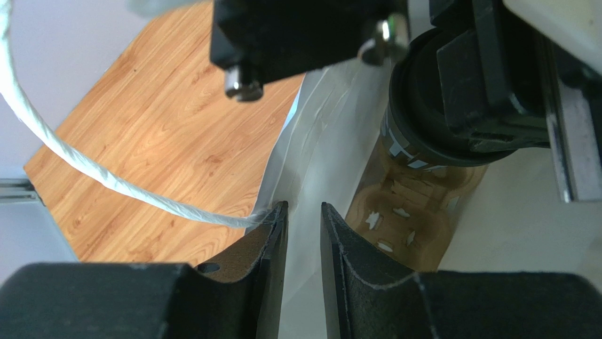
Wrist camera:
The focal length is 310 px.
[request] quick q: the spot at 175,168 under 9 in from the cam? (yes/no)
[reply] no
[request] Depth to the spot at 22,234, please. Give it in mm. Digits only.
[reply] 511
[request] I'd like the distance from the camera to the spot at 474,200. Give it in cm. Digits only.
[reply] 34.8
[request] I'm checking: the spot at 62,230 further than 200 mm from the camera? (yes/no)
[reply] yes
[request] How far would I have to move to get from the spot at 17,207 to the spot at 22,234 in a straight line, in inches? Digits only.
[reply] 2.2
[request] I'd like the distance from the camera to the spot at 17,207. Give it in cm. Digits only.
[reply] 53.4
